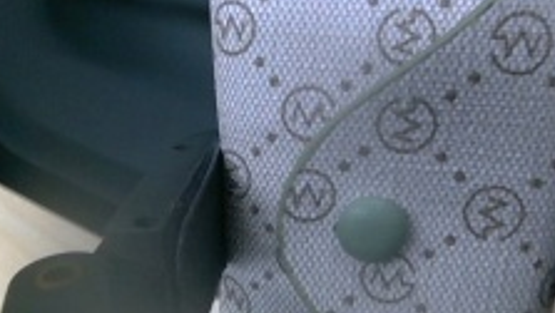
How far does the surface at (404, 311) lie from the point of view of this shot?
(1) 7.9 centimetres
(2) 3.8 centimetres
(3) 16.3 centimetres
(1) 7.9 centimetres
If I'm looking through this camera, how far away is the surface at (444, 33)?
(1) 4.3 centimetres
(2) 6.7 centimetres
(3) 10.6 centimetres
(2) 6.7 centimetres
I want to know how far the grey patterned snap pouch seen at (399, 125) is from the camera.
(1) 4.5 centimetres
(2) 2.9 centimetres
(3) 7.2 centimetres
(4) 1.8 centimetres
(3) 7.2 centimetres
Could you work out the distance between the grey patterned snap pouch seen at (399, 125) and the surface at (352, 219)?
1.5 centimetres
Could you estimate how far the surface at (349, 229) is from the camera?
(1) 16.4 centimetres
(2) 7.7 centimetres
(2) 7.7 centimetres
